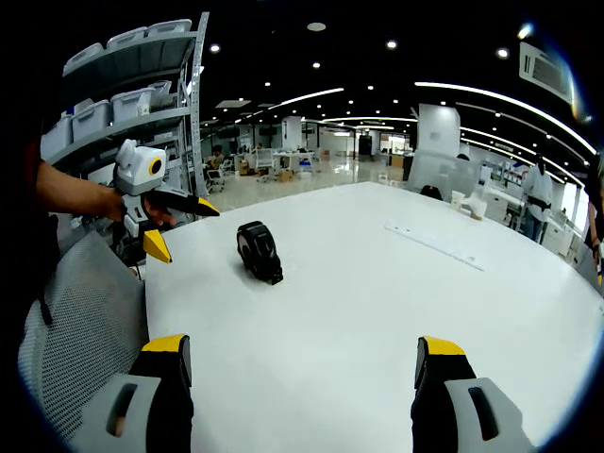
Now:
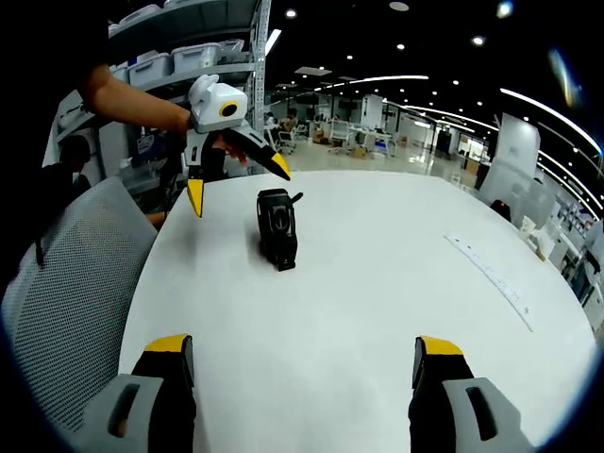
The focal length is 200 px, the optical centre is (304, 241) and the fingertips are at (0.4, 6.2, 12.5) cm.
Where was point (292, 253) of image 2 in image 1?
[278, 268]
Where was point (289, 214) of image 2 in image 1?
[270, 239]
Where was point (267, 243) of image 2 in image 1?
[258, 265]
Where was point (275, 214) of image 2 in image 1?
[261, 241]
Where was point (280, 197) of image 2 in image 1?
[260, 227]
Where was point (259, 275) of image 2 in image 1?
[256, 292]
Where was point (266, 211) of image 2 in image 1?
[252, 240]
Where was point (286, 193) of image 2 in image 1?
[261, 224]
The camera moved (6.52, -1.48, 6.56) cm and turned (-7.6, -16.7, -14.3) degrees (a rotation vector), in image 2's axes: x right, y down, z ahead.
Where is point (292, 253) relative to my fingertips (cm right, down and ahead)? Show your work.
Match in image 1: (278, 268)
Lens distortion: small
Corrected for the turn = (278, 268) rotated by (7.6, 16.7, 14.3) degrees = (334, 241)
Parallax in x = 334 - 292 = 42 px
Pixels from centre = 334 - 304 = 30 px
Depth = (focal length * move right - pixels from centre * move ahead) / parallax = (200 * 6.52 - 30 * 6.56) / 42 = (1304 - 196.8) / 42 = 1107.2 / 42 = 26.4 cm
Right of the camera = (x - centre x) * depth / focal length = (292 - 304) * 26.4 / 200 = -1.6 cm
Down from the camera = (y - centre y) * depth / focal length = (253 - 241) * 26.4 / 200 = 1.6 cm
Offset = (right, down, depth) - fingertips = (-1.6, 1.6, 26.4) - (0.4, 6.2, 12.5) = (-2.0, -4.6, 13.9) cm
Between the fingers? no
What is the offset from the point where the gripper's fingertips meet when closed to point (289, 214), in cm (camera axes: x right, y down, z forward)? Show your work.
Match in image 1: (270, 239)
Lens distortion: small
Corrected for the turn = (270, 239) rotated by (7.6, 16.7, 14.3) degrees = (333, 211)
Parallax in x = 333 - 289 = 44 px
Pixels from centre = 333 - 304 = 29 px
Depth = (focal length * move right - pixels from centre * move ahead) / parallax = (200 * 6.52 - 29 * 6.56) / 44 = (1304 - 190.24) / 44 = 1113.76 / 44 = 25.3 cm
Right of the camera = (x - centre x) * depth / focal length = (289 - 304) * 25.3 / 200 = -1.9 cm
Down from the camera = (y - centre y) * depth / focal length = (214 - 241) * 25.3 / 200 = -3.4 cm
Offset = (right, down, depth) - fingertips = (-1.9, -3.4, 25.3) - (0.4, 6.2, 12.5) = (-2.3, -9.6, 12.8) cm
Between the fingers? no
